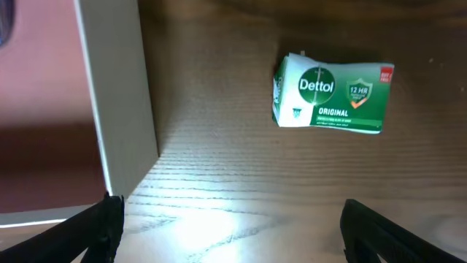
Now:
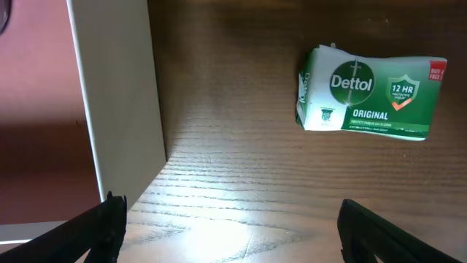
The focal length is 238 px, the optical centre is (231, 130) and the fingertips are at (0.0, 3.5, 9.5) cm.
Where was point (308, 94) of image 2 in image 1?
[281, 95]
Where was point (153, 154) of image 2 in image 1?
[147, 151]
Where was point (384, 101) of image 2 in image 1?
[344, 101]
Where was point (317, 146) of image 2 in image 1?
[291, 141]
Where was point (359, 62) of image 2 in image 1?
[322, 68]
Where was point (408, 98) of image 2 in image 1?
[364, 98]
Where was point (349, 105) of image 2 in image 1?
[315, 105]
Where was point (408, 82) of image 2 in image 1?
[363, 84]
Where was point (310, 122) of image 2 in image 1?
[283, 120]
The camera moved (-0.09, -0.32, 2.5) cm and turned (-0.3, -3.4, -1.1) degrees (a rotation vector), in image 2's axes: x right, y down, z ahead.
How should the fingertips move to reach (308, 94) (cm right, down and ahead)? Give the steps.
Match in image 1: (281, 95)
Lens distortion: small, but the point shifts too little to triangulate reliably
Estimated depth: about 15.6 cm
Right of the camera = (x - centre x) * depth / focal length = (308 - 231) * 15.6 / 238 = 5.0 cm
Down from the camera = (y - centre y) * depth / focal length = (94 - 130) * 15.6 / 238 = -2.4 cm
Offset = (right, down, depth) - fingertips = (5.0, -2.4, 15.6) - (0.0, 3.5, 9.5) = (5.0, -5.9, 6.1) cm
If I closed now, would that point be between the fingertips? no
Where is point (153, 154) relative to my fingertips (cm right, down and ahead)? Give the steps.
Match in image 1: (147, 151)
Lens distortion: small
With the camera's turn undone = (147, 151) rotated by (0.3, 3.4, 1.1) degrees = (162, 148)
Disparity in x = 162 - 153 = 9 px, too small to triangulate
Estimated depth: about 16.4 cm
Right of the camera = (x - centre x) * depth / focal length = (153 - 231) * 16.4 / 238 = -5.4 cm
Down from the camera = (y - centre y) * depth / focal length = (154 - 130) * 16.4 / 238 = 1.7 cm
Offset = (right, down, depth) - fingertips = (-5.4, 1.7, 16.4) - (0.0, 3.5, 9.5) = (-5.4, -1.8, 6.9) cm
If I closed now, would that point be between the fingertips? no
